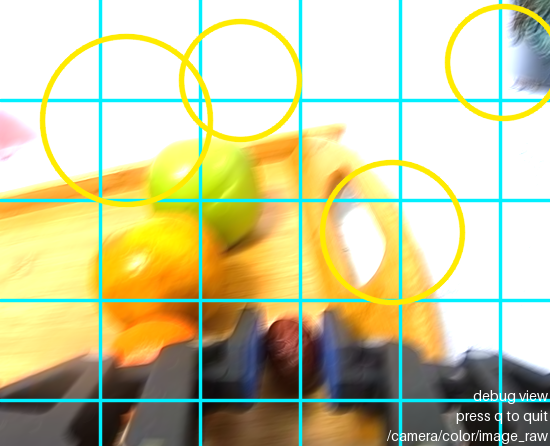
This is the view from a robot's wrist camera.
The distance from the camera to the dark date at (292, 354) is 14.2 cm.
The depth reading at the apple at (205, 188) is 21.5 cm.
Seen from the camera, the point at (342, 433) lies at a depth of 14.1 cm.
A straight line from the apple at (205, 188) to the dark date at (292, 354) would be 9.8 cm long.
